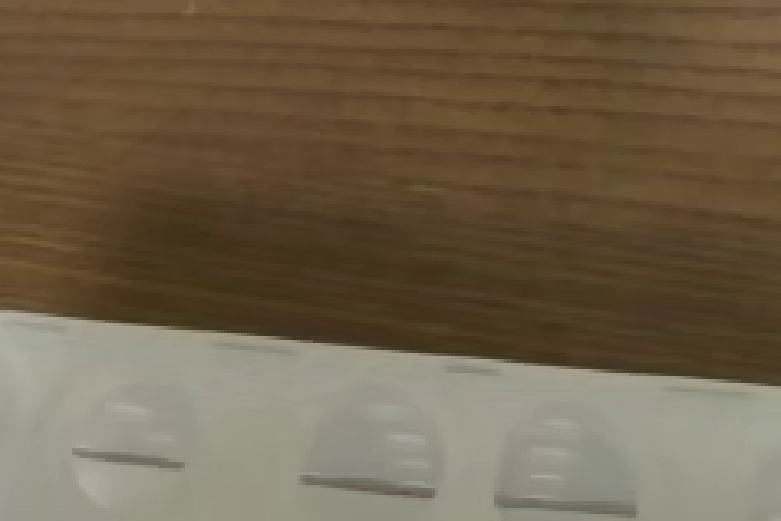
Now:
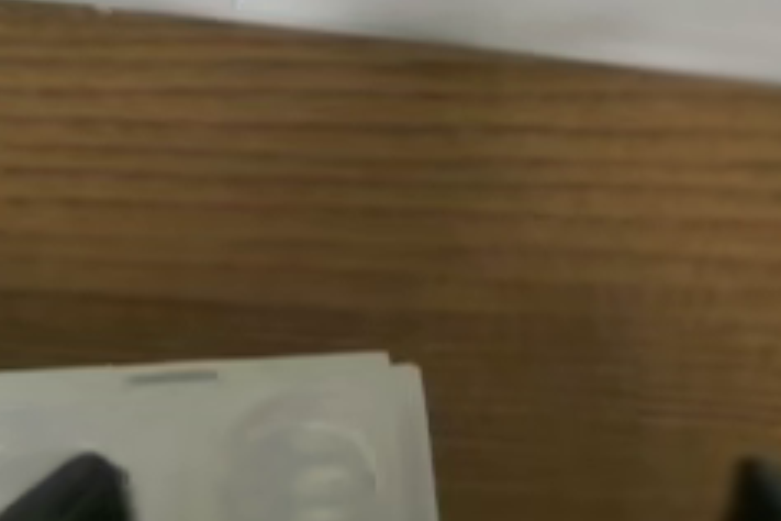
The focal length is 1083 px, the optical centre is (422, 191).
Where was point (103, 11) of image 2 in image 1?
out of view
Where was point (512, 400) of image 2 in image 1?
out of view
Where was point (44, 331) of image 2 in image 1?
[595, 232]
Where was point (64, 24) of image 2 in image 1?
out of view
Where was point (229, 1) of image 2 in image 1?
out of view
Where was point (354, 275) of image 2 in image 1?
out of view
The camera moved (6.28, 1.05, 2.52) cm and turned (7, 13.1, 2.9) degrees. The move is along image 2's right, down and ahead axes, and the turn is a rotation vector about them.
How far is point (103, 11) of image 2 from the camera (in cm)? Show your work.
Same point in image 1: out of view, so can't triangulate
Depth by eye: about 27.4 cm
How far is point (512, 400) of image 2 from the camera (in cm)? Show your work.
Same point in image 1: out of view, so can't triangulate
Depth by eye: about 23.1 cm
